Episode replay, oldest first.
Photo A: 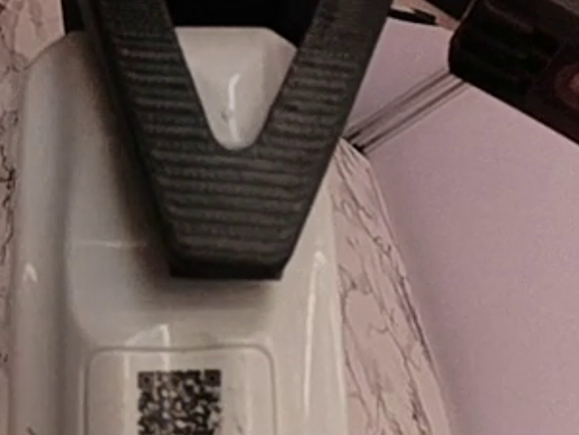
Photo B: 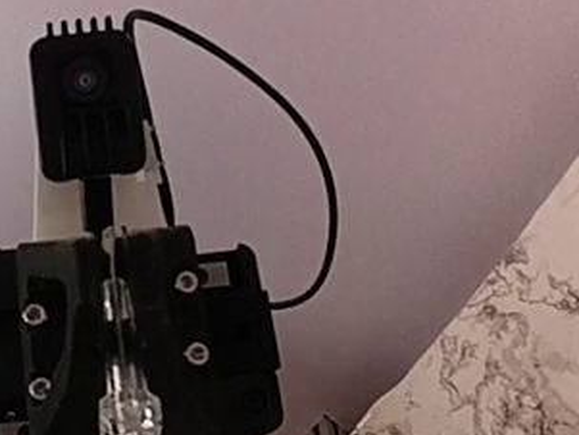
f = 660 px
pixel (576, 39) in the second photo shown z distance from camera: 60.1 centimetres
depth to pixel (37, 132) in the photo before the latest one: 9.4 centimetres
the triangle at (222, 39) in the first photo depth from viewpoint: 9.3 centimetres
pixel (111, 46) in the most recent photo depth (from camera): 20.9 centimetres
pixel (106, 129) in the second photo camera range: 21.1 centimetres
